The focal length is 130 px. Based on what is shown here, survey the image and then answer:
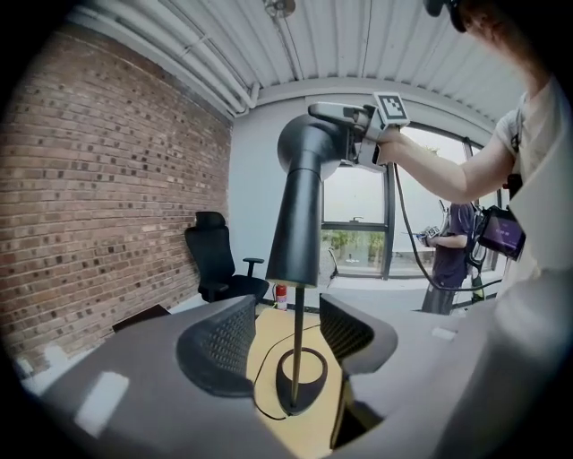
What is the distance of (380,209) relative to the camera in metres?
1.487

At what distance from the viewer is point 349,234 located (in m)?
1.648

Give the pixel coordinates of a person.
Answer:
(457, 260)

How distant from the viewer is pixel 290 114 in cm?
141.3

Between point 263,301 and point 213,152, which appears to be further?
point 263,301

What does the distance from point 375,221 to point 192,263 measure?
2.159m

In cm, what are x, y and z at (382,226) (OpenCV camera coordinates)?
(122.7, -4.5, 147.6)

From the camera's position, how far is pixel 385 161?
225 millimetres

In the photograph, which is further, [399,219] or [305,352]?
[399,219]

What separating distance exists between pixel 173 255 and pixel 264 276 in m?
1.075

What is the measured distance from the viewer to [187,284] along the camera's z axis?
1126 millimetres

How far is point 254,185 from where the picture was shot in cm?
161.3

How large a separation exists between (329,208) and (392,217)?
0.811 m

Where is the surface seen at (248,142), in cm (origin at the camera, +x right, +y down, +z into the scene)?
(-48.4, -117.3, 158.4)

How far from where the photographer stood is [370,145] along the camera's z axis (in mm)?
207

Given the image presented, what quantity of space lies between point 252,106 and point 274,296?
90.13 inches

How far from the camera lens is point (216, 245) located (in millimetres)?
1240

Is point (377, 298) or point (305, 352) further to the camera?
point (377, 298)
